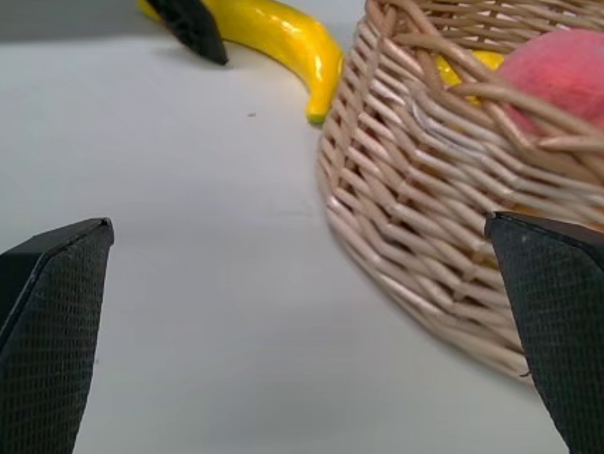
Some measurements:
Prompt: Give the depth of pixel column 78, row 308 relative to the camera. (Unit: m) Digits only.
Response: 0.081

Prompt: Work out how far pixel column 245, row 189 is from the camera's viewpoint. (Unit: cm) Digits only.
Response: 25.6

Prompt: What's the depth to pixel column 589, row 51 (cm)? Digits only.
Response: 19.9

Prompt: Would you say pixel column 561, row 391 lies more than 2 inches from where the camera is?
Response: yes

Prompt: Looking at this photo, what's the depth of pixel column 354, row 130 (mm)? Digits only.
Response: 215

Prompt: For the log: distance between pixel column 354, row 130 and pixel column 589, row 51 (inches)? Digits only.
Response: 3.3

